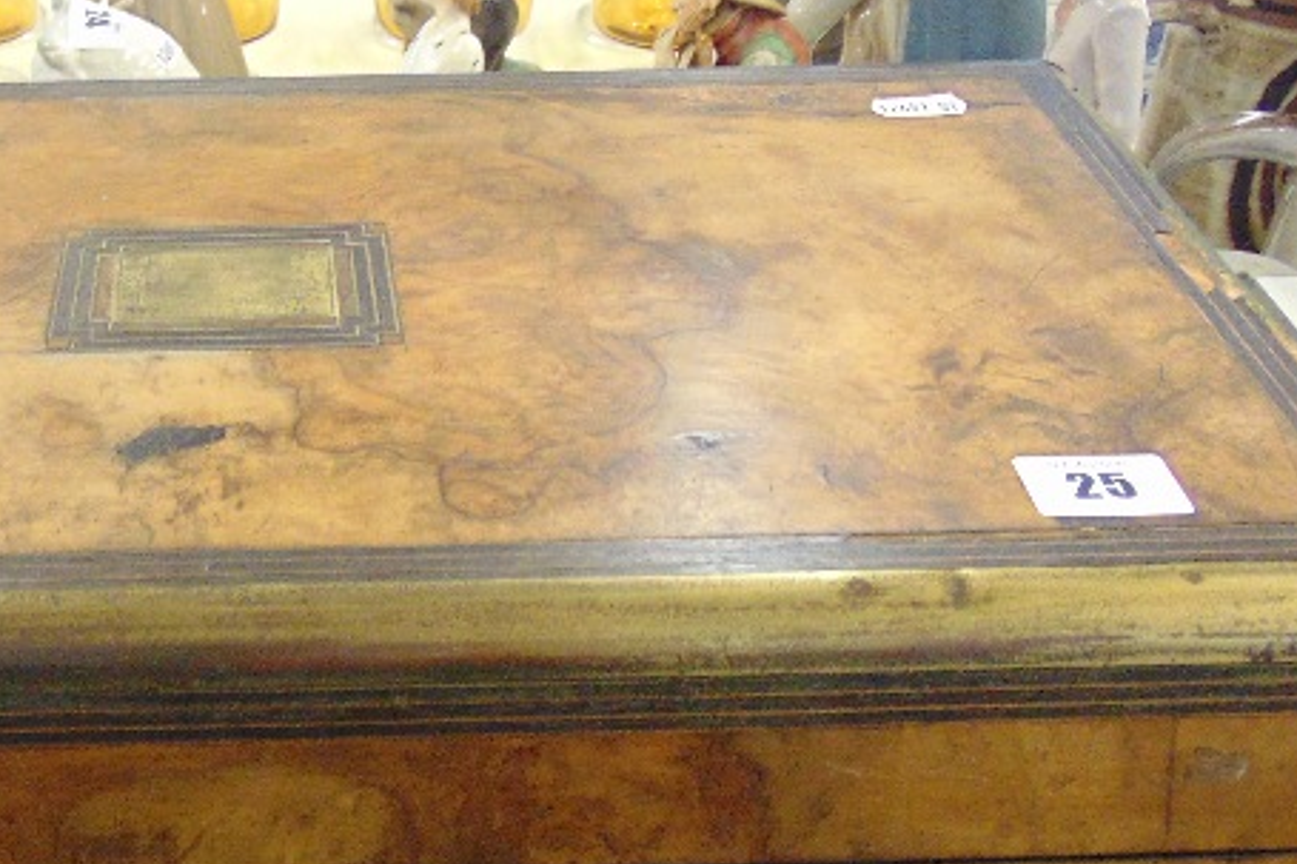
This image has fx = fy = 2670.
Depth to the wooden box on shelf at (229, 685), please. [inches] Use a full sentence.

The distance between the lens and the wooden box on shelf at (229, 685) is 20.0 in.

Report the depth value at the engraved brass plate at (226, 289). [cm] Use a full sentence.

The camera is separated from the engraved brass plate at (226, 289) by 59.9 cm.

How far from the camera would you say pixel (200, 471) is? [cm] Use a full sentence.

The camera is separated from pixel (200, 471) by 54.0 cm.

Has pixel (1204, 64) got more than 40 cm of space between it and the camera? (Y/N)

Y

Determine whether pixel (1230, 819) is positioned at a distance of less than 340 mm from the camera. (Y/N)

N

